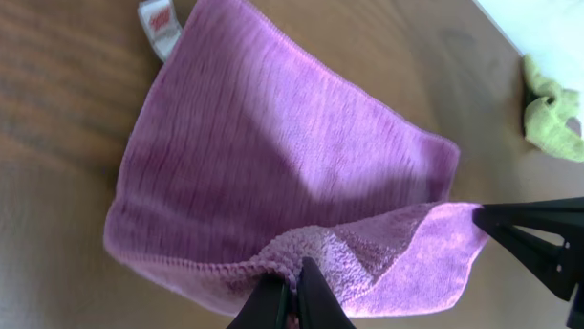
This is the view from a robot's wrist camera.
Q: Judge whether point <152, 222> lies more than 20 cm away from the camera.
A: nope
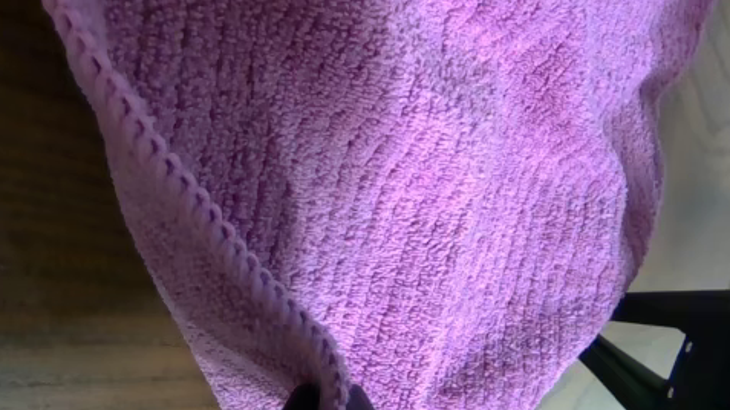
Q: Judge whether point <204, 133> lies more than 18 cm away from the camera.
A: nope
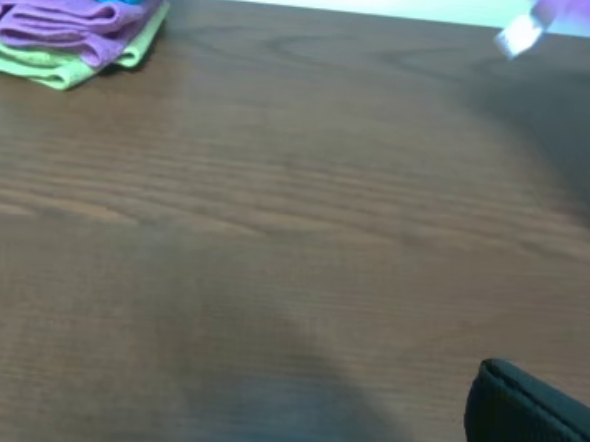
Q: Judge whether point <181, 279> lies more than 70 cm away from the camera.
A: nope
